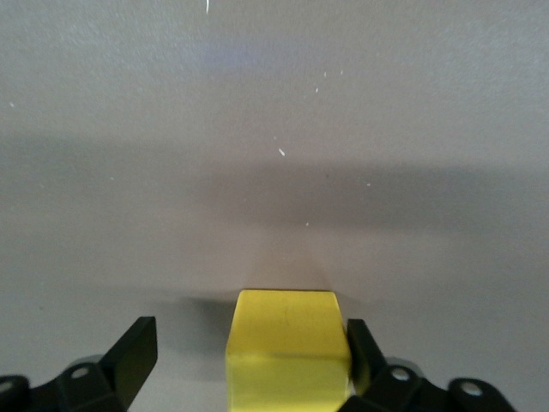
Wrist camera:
> Find: distance between gripper tips and the yellow block at pixel 287,348. In cm, please.
4.0
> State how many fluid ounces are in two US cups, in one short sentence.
Two US cups hold 16 US fluid ounces.
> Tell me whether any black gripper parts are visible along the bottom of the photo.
Yes, they are.
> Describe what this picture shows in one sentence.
A yellow block sits between the black fingers of a gripper, against a plain grey surface with a few pale specks.
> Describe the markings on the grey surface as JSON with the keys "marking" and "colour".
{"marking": "small scattered specks", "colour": "white"}
